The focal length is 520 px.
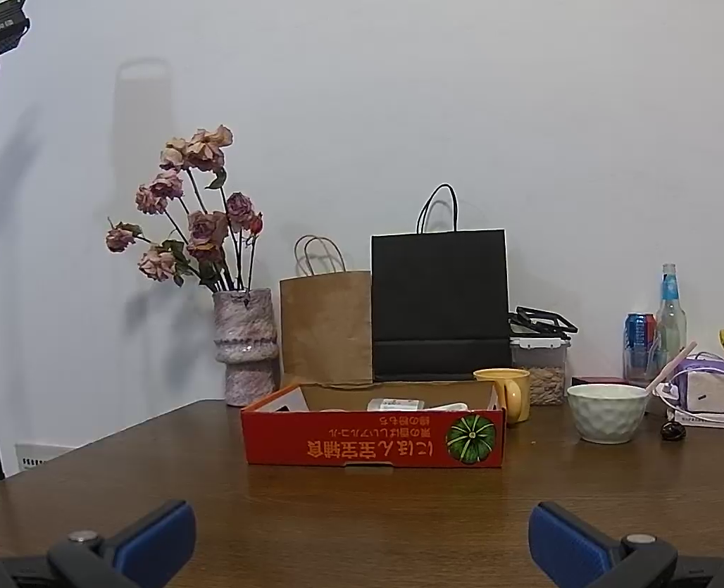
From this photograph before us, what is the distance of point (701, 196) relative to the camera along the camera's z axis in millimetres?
941

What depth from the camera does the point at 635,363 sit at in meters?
0.923

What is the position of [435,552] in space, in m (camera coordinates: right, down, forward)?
(0.060, 0.206, 0.382)

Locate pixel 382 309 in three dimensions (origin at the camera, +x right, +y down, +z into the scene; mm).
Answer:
(39, 29, 993)

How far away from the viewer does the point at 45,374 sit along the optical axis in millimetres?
1334

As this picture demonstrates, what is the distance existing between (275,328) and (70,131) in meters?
0.900

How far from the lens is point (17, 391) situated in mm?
1367

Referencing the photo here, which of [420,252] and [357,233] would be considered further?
[357,233]

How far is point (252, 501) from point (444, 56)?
38.59 inches

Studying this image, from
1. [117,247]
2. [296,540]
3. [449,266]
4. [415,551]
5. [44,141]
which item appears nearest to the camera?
[415,551]

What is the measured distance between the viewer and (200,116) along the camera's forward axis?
3.973 feet

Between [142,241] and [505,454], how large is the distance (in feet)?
3.340

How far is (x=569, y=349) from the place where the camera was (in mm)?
1014

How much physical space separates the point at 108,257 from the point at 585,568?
4.565ft

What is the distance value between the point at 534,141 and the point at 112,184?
104.4cm

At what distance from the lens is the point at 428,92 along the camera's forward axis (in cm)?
108.2

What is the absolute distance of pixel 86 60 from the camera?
1.310 m

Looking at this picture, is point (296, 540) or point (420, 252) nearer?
point (296, 540)

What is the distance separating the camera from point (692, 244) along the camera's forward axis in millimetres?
946

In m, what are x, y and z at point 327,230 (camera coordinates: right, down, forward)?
(-0.073, -0.138, 1.131)

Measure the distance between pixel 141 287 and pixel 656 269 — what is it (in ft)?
3.915

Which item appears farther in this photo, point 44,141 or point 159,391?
point 44,141

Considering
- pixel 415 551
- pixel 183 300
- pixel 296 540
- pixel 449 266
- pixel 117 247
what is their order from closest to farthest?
1. pixel 415 551
2. pixel 296 540
3. pixel 449 266
4. pixel 117 247
5. pixel 183 300
